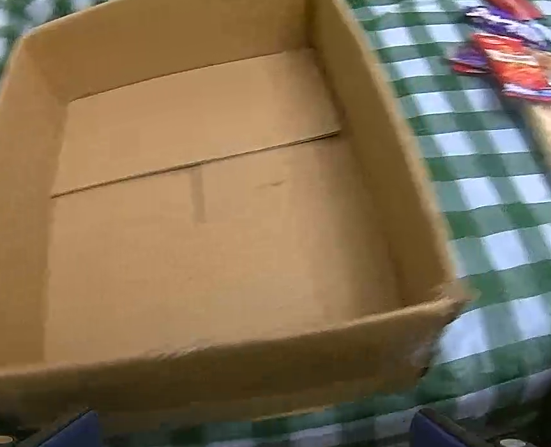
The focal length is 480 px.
Weighing the surface at x=356, y=255 against the surface at x=408, y=207 for camera distance, the nearer is the surface at x=408, y=207.
From the lens, the surface at x=408, y=110 is about 0.436 m away.
The surface at x=189, y=395 lies at roughly 0.248 m from the camera.
Between the surface at x=122, y=358 and the surface at x=134, y=306, the one closer to the camera is the surface at x=122, y=358.
